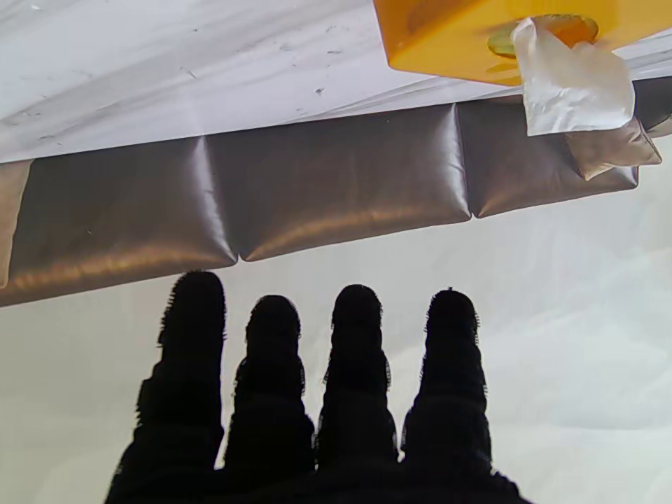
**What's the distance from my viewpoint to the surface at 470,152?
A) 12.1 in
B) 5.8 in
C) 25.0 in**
C)

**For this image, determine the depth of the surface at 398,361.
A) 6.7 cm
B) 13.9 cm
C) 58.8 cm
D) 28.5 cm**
C)

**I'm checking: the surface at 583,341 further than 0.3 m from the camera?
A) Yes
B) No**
A)

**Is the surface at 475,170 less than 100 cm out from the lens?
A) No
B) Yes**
B)

